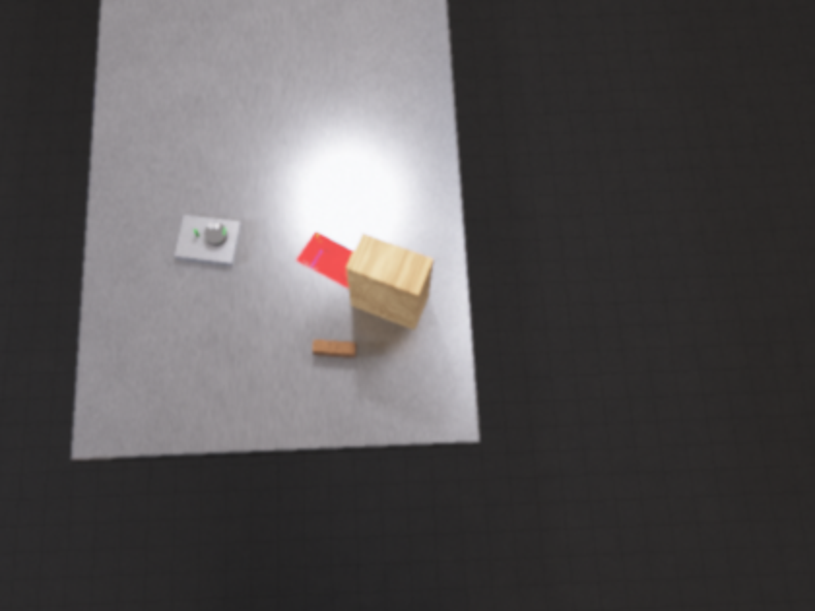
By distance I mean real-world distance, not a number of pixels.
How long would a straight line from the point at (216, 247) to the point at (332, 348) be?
22.3 cm.
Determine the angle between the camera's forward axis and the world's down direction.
19 degrees.
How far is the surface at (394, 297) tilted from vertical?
1 degree.
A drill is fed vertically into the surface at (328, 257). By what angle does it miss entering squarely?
0 degrees.
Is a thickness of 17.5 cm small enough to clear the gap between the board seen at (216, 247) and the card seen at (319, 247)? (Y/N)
N.
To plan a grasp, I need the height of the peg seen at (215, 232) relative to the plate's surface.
1.2 cm.
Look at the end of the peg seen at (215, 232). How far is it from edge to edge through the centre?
3.2 cm.
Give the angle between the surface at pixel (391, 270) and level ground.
1 degree.
